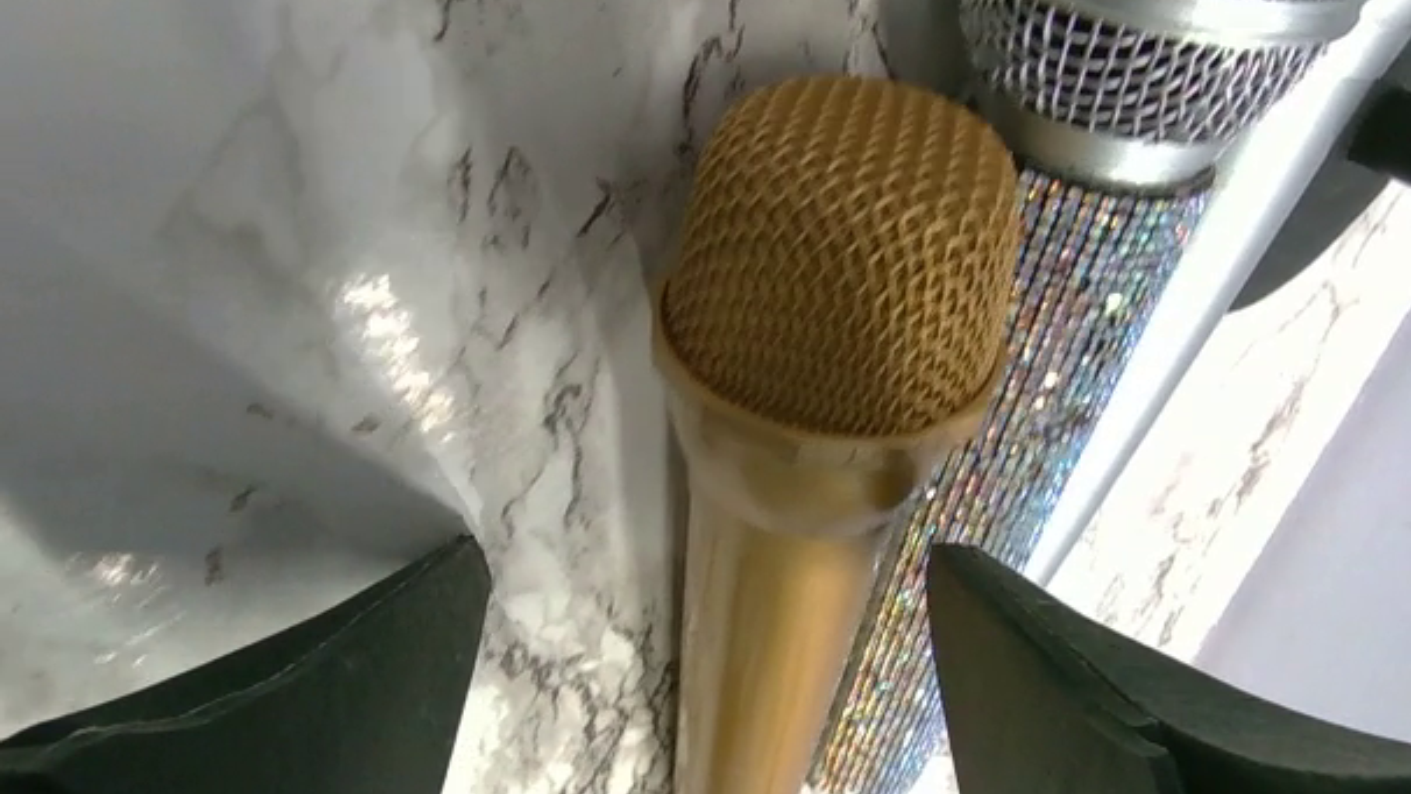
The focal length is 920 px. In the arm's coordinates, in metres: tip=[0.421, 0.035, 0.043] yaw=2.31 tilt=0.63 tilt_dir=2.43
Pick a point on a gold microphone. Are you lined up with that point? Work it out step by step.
Gold microphone: at (804, 511)
Going straight down, the gripper lands at: (712, 566)
Gap right in the image ≈ 0.005 m
Gap up in the image ≈ 0.025 m
Image right, in the arm's axes = (cos(yaw), sin(yaw)) = (cos(2.31), sin(2.31)) = (-0.674, 0.739)
Image up, in the arm's axes = (-sin(yaw), cos(yaw)) = (-0.739, -0.674)
Move = gap right × image right + gap up × image up = 0.005 × (-0.674, 0.739) + 0.025 × (-0.739, -0.674) = (-0.022, -0.013) m
Goal = tip + move = (0.421, 0.035) + (-0.022, -0.013) = (0.399, 0.022) m
Distance to move = √((-0.022)² + (-0.013)²) = 0.026 m
Lined up (within 0.02 m)? 0.026 ≥ 0.02, so no
